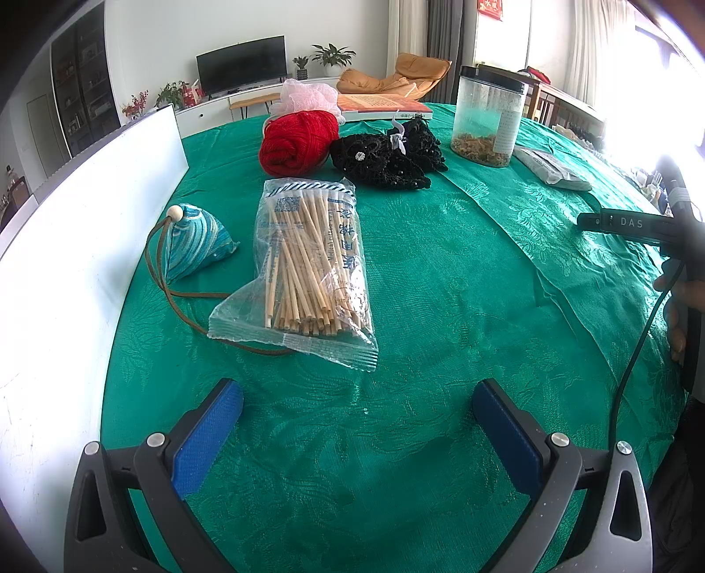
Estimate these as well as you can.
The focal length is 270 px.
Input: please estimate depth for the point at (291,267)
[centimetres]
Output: 13.4 centimetres
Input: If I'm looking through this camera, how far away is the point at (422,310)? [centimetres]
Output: 14.1 centimetres
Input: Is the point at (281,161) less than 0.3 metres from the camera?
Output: yes
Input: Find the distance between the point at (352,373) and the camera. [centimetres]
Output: 12.0 centimetres
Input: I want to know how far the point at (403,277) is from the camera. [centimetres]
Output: 15.6 centimetres
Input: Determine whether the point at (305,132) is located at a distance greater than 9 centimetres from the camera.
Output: yes
